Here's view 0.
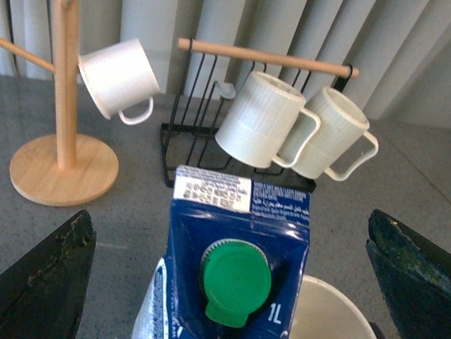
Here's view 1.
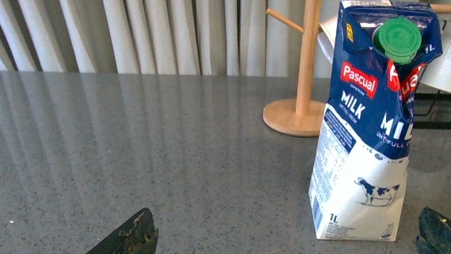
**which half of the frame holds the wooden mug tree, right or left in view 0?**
left

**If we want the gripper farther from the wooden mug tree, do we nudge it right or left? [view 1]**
left

